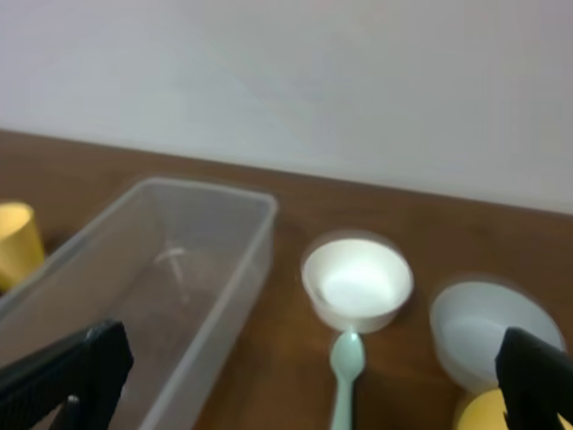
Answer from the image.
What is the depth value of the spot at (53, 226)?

Close to 58.2 cm.

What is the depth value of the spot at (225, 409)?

Close to 35.6 cm.

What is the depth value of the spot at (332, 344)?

Close to 40.4 cm.

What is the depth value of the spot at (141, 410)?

Close to 35.8 cm.

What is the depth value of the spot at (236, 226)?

Close to 48.6 cm.

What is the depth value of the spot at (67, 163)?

Close to 73.1 cm.

